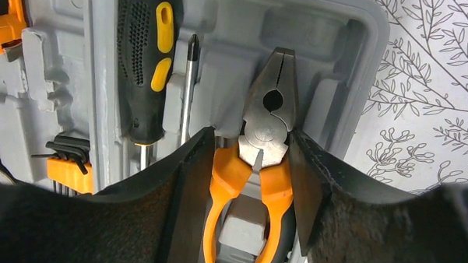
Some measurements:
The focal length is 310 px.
If a scanner bar swept this photo starting at its right side, which would it pass over later, the black-and-yellow screwdriver at (148, 33) or the orange-handled pliers at (270, 106)?
a) the black-and-yellow screwdriver
b) the orange-handled pliers
Answer: a)
In the image, which direction should the black-and-yellow screwdriver at (148, 33) be nudged to increase its distance from the orange-handled pliers at (270, 106), left or right?
a) right
b) left
Answer: b)
If this image were split down the middle into two tiles, which tile would hold the part of the grey hinged plastic case at (58, 89), left or right?
a) left
b) right
Answer: a)
